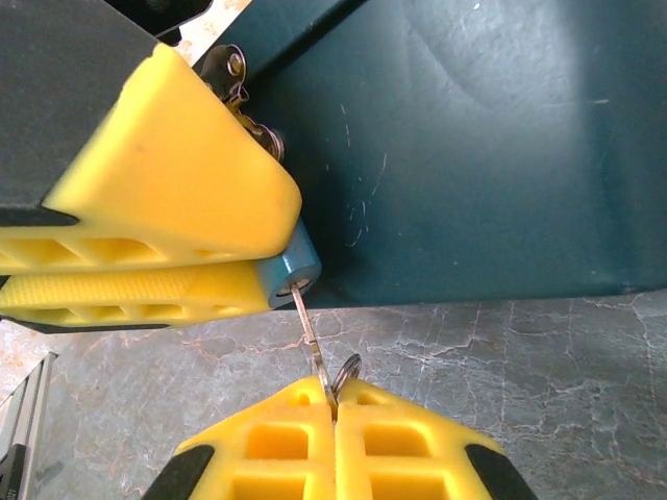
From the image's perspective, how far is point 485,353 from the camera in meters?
0.16

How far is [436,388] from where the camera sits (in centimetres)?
16.6

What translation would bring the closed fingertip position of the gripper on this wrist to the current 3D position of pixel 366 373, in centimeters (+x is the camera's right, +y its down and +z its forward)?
(1.3, 2.5, 10.0)

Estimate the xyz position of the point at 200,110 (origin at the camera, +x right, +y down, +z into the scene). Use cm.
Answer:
(-2.3, -2.3, 6.8)

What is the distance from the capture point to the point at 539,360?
0.480 feet

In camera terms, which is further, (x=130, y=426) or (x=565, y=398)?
(x=130, y=426)

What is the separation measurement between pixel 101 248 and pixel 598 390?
5.68 inches

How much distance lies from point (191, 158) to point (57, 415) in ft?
1.58

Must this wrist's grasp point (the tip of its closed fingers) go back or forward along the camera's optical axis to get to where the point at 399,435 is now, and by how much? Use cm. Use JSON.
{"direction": "back", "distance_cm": 2.1}

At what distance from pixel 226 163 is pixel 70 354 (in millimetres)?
586

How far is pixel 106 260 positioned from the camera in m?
0.07

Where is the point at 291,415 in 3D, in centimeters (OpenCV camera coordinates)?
(-0.8, 3.1, 7.4)

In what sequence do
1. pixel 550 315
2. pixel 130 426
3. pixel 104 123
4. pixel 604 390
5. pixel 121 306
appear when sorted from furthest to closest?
pixel 130 426
pixel 550 315
pixel 604 390
pixel 121 306
pixel 104 123

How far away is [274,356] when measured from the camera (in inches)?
9.75

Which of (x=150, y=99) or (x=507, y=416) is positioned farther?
(x=507, y=416)

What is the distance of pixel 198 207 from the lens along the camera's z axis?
0.07m

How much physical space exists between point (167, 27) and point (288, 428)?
0.14 metres

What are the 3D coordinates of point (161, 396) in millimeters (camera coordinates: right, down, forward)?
(-134, 113, 306)

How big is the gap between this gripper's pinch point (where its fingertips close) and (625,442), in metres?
0.09

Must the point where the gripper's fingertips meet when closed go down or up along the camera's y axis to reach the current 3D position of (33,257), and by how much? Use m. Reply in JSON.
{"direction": "up", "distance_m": 0.033}

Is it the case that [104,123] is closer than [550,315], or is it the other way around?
[104,123]

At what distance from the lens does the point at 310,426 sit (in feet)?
0.23

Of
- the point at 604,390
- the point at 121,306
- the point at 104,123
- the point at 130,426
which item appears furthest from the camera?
the point at 130,426

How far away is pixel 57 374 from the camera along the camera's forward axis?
1.672ft

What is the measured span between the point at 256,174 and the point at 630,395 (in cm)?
12.8

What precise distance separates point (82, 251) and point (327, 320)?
0.603 feet

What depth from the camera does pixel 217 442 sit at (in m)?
0.07
